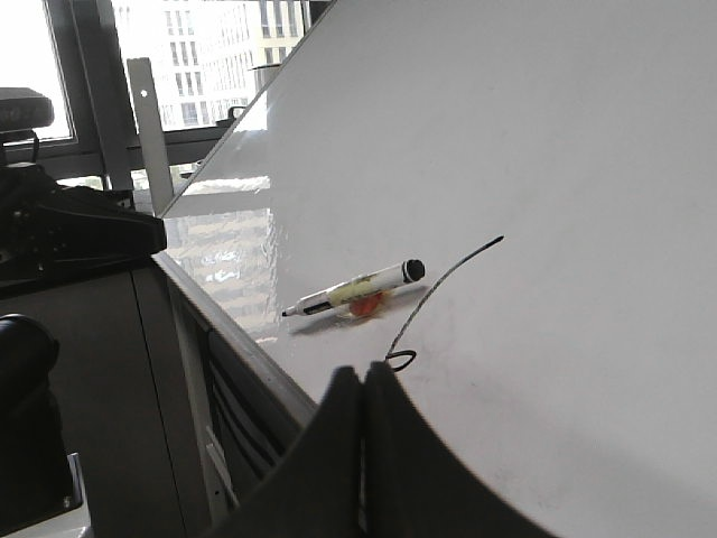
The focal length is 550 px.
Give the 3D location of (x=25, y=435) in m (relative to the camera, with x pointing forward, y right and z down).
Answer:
(0.425, -0.259, 0.137)

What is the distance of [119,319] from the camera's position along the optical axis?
3.369ft

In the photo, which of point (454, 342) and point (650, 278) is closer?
point (650, 278)

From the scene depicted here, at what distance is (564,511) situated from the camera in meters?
0.235

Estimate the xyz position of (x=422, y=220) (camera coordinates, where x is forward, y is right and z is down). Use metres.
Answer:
(0.422, 0.046, -0.029)

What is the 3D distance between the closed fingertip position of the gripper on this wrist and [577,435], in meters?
0.171

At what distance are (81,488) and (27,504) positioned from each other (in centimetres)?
4.6

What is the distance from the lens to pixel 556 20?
17.71 inches

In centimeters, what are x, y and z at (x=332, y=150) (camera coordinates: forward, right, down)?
(60.9, -3.4, -11.9)

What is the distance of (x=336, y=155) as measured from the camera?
1.951 feet

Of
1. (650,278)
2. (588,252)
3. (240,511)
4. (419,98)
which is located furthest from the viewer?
(419,98)

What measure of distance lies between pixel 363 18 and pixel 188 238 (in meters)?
0.404

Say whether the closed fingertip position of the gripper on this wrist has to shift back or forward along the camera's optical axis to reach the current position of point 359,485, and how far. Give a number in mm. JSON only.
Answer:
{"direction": "back", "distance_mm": 42}

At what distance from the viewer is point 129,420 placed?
1.086 metres

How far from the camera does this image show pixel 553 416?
262 millimetres

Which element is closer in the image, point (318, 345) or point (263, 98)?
point (318, 345)

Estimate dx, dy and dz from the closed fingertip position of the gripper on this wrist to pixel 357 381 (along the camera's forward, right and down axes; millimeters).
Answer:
(-14, -2, -9)

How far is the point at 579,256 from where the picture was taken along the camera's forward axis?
0.305 m

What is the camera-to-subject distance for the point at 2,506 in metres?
0.422

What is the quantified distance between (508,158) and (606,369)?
184 mm

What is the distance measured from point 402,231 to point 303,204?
0.605ft

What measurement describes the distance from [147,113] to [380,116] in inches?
20.78

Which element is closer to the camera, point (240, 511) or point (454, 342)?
point (240, 511)

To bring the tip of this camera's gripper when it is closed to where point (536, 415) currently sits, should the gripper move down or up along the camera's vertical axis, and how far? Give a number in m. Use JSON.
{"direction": "down", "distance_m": 0.045}

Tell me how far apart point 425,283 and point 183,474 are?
100.5cm

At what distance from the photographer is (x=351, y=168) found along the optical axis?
55.4 centimetres

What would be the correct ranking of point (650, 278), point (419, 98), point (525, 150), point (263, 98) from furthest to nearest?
point (263, 98)
point (419, 98)
point (525, 150)
point (650, 278)
